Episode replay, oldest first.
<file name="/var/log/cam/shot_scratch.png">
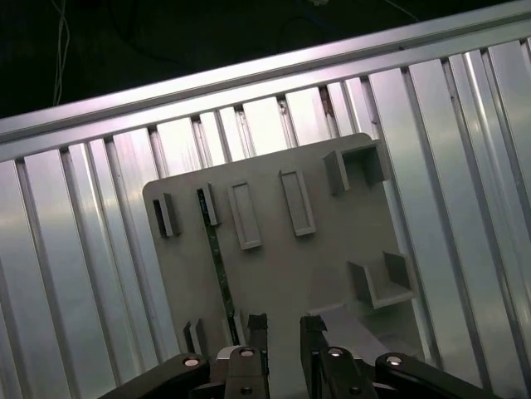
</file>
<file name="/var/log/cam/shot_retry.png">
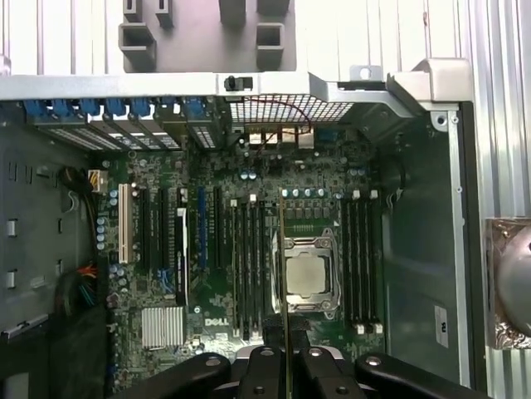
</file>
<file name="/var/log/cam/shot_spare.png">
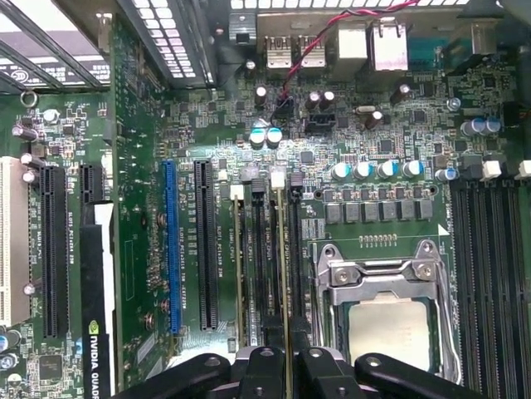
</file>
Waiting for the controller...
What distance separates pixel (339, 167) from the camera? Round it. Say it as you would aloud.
Eighteen centimetres.

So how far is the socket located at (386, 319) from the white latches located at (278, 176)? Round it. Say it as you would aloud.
Ten centimetres.

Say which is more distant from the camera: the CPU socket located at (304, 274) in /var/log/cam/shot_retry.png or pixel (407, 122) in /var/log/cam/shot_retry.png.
The CPU socket located at (304, 274) in /var/log/cam/shot_retry.png.

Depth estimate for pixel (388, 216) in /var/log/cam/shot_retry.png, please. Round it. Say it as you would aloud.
Thirty-seven centimetres.

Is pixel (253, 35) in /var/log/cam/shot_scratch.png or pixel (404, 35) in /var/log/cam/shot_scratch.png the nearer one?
Pixel (404, 35) in /var/log/cam/shot_scratch.png.

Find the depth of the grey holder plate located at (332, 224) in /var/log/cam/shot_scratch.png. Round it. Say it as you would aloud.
Twenty-nine centimetres.

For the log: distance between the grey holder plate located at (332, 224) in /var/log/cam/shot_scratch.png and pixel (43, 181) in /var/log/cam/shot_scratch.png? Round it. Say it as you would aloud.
Twenty-six centimetres.

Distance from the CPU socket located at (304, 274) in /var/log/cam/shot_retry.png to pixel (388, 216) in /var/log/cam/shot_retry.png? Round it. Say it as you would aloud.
Twelve centimetres.

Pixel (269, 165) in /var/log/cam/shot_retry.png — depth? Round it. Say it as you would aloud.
Thirty-eight centimetres.

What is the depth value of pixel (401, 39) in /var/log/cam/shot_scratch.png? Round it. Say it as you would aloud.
Thirty centimetres.

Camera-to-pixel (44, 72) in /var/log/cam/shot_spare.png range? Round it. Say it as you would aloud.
Sixteen centimetres.

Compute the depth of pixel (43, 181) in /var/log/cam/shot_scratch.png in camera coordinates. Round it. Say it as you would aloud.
Twenty-nine centimetres.

